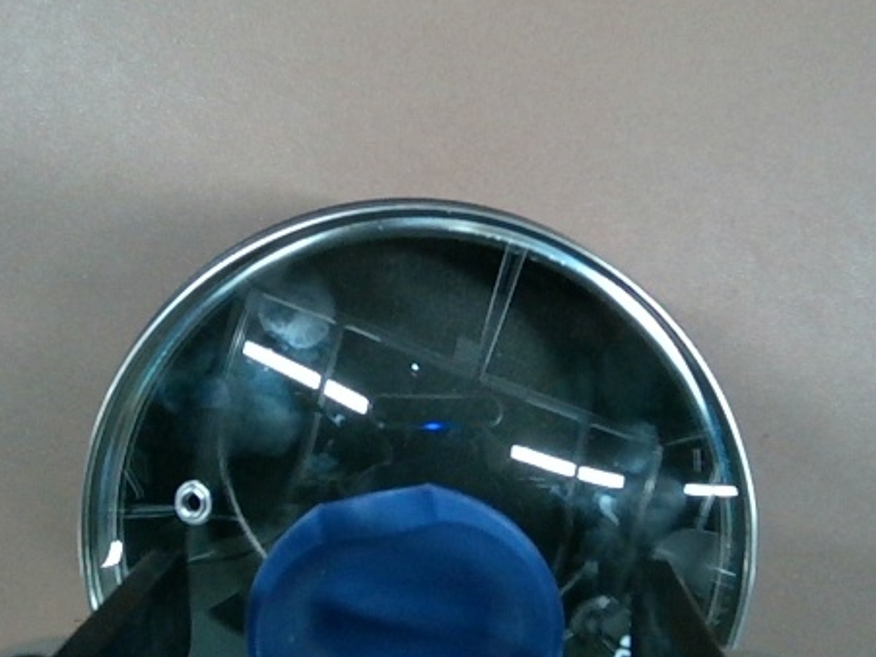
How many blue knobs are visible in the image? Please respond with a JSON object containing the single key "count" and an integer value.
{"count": 1}

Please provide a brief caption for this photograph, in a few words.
Glass lid with a blue knob

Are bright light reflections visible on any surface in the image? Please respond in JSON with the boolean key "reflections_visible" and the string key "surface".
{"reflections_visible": true, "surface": "glass"}

